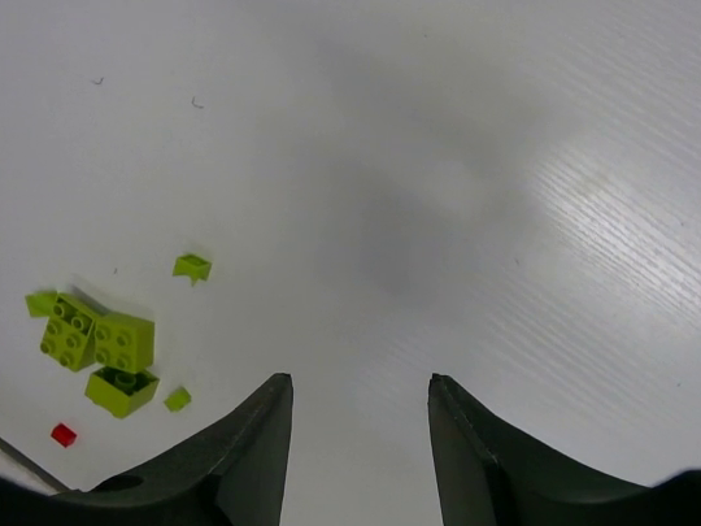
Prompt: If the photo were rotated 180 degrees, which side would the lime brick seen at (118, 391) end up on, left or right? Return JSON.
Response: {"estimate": "right"}

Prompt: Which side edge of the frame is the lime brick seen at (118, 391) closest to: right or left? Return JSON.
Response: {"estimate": "left"}

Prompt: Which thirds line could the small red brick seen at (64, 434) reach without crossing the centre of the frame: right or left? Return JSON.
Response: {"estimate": "left"}

